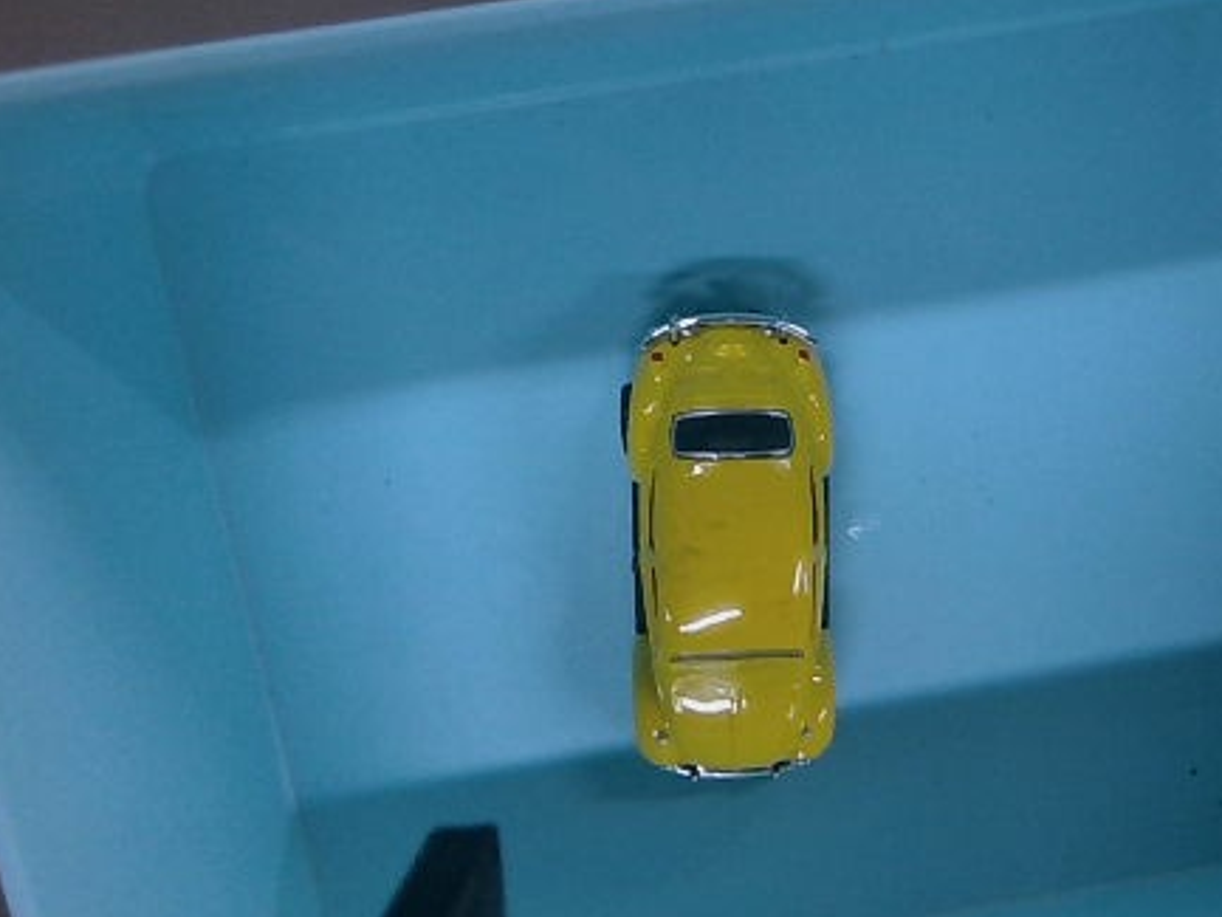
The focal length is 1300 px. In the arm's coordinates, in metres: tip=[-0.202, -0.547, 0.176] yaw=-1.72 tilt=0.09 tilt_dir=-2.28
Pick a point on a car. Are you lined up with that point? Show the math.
Car: pixel (723, 404)
Where the gripper would land: (811, 569)
Gap right in the picture ≈ -0.018 m
Gap up in the picture ≈ 0.036 m
Picture right, in the arm's axes = (cos(yaw), sin(yaw)) = (cos(-1.72), sin(-1.72)) = (-0.149, -0.989)
Picture up, in the arm's axes = (-sin(yaw), cos(yaw)) = (0.989, -0.149)
Move = gap right × picture right + gap up × picture up = -0.018 × (-0.149, -0.989) + 0.036 × (0.989, -0.149) = (0.038, 0.012) m
Goal = tip + move = (-0.202, -0.547) + (0.038, 0.012) = (-0.164, -0.535) m
Distance to move = √(0.038² + 0.012²) = 0.040 m
Lined up (within 0.02 m)? 0.040 ≥ 0.02, so no
